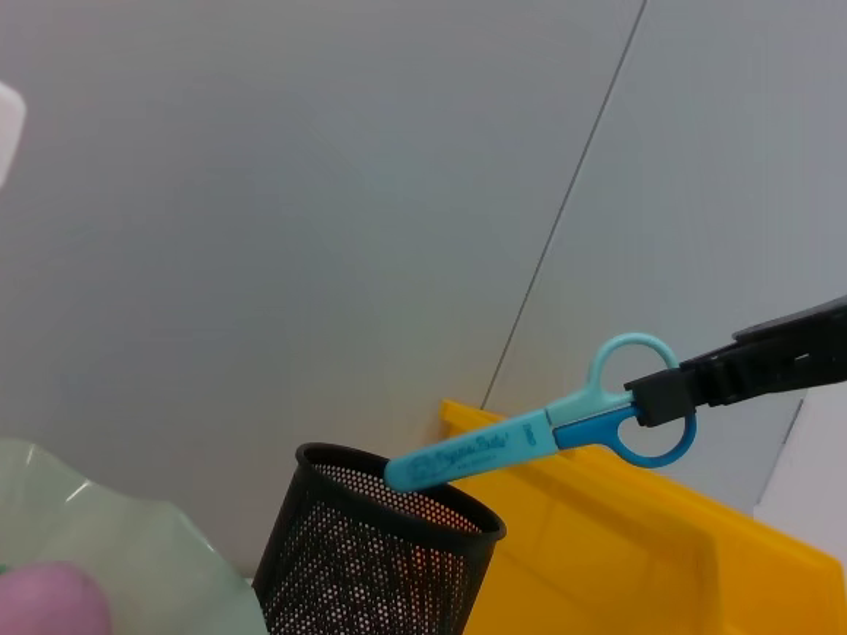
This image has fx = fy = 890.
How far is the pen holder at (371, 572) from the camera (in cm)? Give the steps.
True size ≈ 7.4 cm
Edge pixels: (264, 556), (465, 623)
Apparent size = √((465 − 264)² + (623 − 556)²) = 212 px
Depth = focal length × true size / apparent size = 890 × 7.4 / 212 = 31.1 cm
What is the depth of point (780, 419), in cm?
78.8
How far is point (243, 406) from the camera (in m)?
0.448
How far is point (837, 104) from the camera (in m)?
0.682
